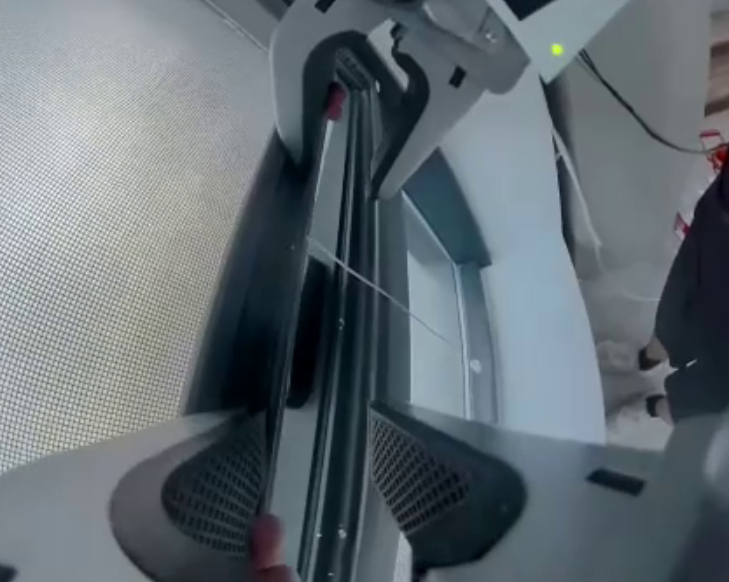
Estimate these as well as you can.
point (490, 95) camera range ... 418 mm
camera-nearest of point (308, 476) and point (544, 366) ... point (308, 476)
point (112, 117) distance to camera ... 116 mm
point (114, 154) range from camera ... 118 mm
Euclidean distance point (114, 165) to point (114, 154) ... 9 mm
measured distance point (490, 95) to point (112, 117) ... 573 mm
